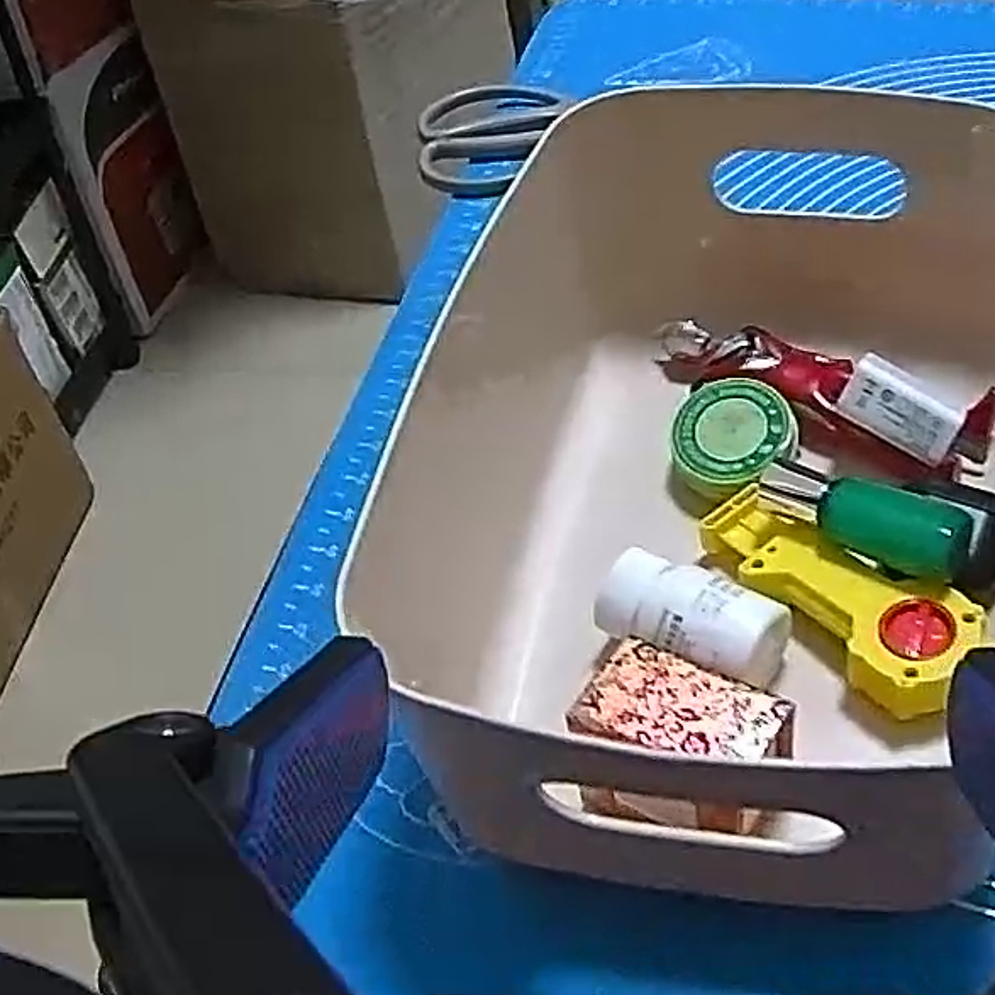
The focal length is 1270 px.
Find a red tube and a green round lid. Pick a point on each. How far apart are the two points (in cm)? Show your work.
Red tube: at (829, 385), depth ≈ 51.8 cm
Green round lid: at (734, 429), depth ≈ 49.8 cm
Offset in the image plane ≈ 4.3 cm
Depth offset = 51.8 − 49.8 = 2.0 cm
Straight-line distance = √(offset in the image plane² + depth offset²) = √(4.3² + 2.0²) = 4.7 cm
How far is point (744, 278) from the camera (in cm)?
56.2
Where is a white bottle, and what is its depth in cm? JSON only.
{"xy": [692, 607], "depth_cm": 41.9}
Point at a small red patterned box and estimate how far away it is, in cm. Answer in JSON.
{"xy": [683, 712], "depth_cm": 38.5}
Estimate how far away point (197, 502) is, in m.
1.16
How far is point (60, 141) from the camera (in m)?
1.16
